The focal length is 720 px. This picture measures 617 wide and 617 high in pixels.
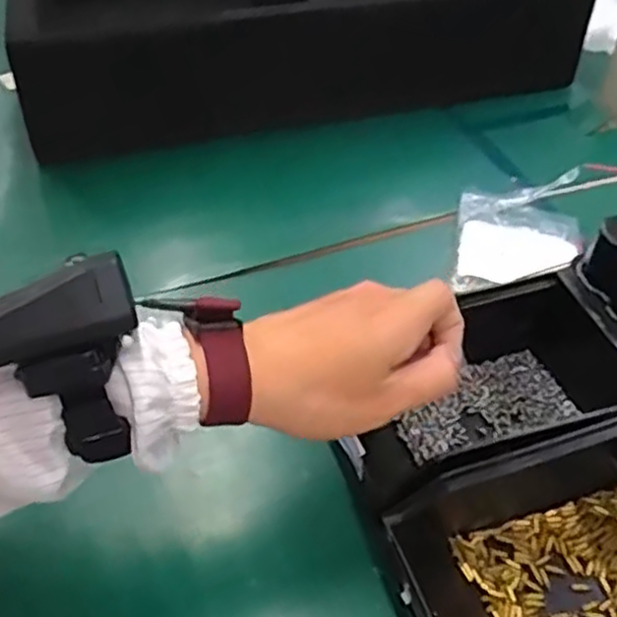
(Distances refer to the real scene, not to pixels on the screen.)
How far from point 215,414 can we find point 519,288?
218 mm

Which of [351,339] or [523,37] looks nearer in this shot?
[351,339]

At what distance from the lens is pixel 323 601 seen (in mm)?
386

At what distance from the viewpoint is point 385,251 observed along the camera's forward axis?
1.894 feet

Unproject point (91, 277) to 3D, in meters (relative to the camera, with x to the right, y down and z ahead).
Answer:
(-0.086, -0.012, 0.282)

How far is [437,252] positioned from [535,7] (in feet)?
0.978

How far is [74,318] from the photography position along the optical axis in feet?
0.934

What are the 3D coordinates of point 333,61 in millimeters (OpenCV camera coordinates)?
(24, -239, 683)

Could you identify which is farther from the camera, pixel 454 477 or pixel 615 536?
pixel 615 536

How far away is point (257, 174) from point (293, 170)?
40 mm

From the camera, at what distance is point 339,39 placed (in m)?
0.664

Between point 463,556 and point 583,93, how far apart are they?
532mm

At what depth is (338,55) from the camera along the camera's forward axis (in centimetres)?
67.7

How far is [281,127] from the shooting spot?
73.0 cm

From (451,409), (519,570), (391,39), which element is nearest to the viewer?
(519,570)

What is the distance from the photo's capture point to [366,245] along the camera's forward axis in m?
0.584

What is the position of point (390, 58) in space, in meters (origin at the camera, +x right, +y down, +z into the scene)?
(0.080, -0.244, 0.689)

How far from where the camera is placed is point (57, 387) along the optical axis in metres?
0.292

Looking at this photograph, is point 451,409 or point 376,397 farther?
point 451,409

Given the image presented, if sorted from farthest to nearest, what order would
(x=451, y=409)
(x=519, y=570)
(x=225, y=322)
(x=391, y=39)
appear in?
1. (x=391, y=39)
2. (x=451, y=409)
3. (x=519, y=570)
4. (x=225, y=322)

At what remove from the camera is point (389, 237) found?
0.586 meters

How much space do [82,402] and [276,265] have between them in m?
0.286

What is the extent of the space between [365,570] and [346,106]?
48.0cm
